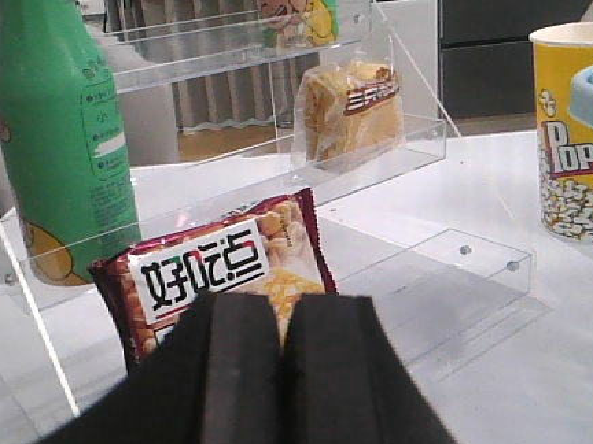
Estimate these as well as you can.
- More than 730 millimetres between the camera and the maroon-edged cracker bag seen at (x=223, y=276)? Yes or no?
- no
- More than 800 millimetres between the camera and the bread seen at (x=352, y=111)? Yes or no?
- no
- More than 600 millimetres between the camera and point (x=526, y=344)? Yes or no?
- no
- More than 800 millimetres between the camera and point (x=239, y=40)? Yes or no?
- no
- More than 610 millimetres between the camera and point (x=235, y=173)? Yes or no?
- yes
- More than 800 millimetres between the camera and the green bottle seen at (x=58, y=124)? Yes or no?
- no
